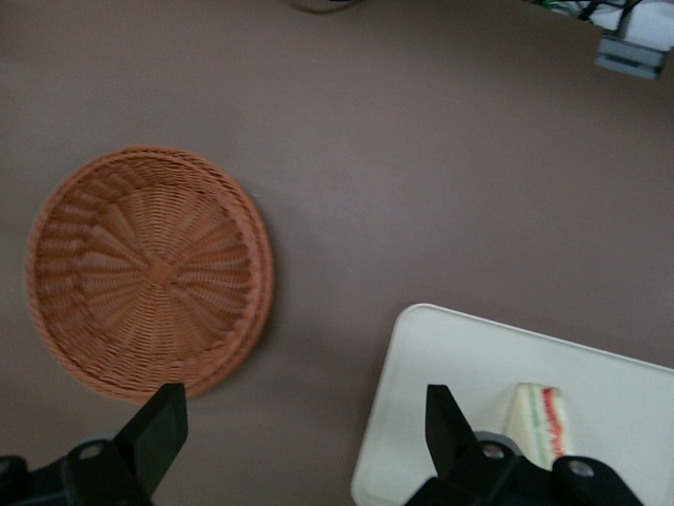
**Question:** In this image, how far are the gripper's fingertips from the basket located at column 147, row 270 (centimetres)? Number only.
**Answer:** 41.5

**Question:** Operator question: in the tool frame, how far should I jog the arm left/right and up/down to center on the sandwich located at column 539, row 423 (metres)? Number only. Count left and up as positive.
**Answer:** [-0.241, -0.182]

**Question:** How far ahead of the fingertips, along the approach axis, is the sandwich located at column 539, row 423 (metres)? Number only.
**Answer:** 0.270

